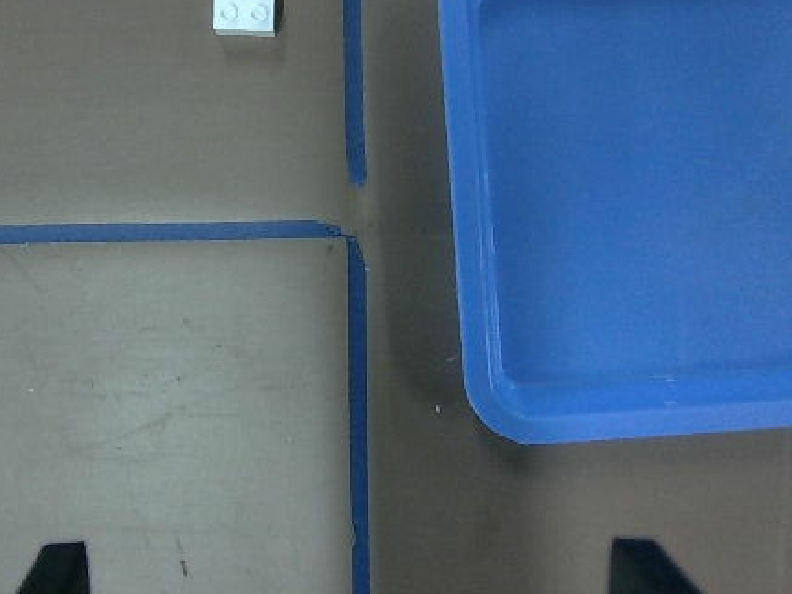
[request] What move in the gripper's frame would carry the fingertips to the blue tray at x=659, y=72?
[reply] It's 0.185 metres to the right, 0.116 metres up and 0.313 metres forward in the gripper's frame.
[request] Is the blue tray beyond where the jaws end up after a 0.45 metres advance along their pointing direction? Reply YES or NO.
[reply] NO
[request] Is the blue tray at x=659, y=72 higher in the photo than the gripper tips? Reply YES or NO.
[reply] YES.
